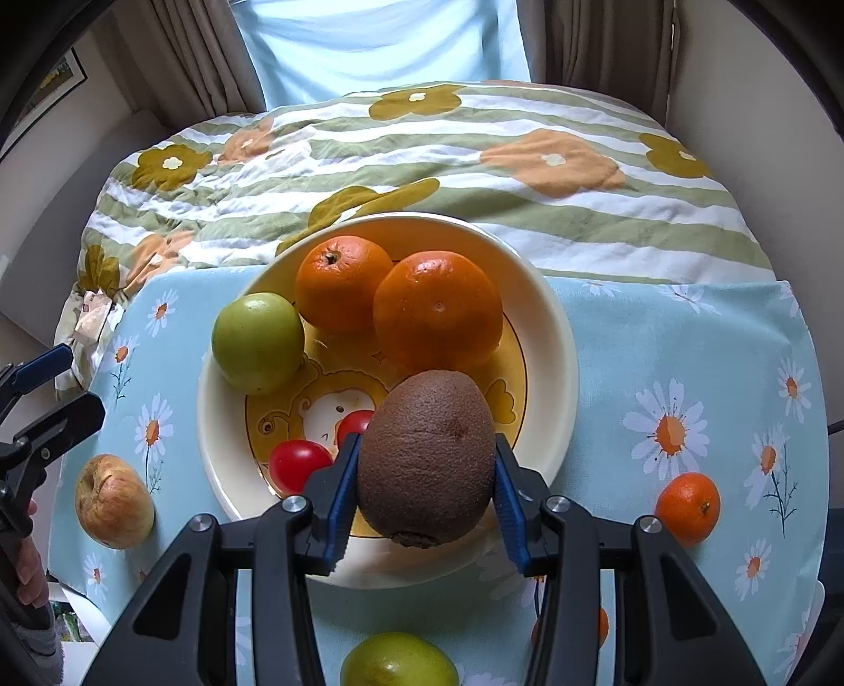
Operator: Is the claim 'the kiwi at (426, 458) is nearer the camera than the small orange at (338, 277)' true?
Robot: Yes.
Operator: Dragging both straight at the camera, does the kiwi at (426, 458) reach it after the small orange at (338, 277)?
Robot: No.
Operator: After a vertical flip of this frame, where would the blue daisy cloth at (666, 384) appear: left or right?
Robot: Right.
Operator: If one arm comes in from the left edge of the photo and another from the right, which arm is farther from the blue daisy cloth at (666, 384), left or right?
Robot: Left.
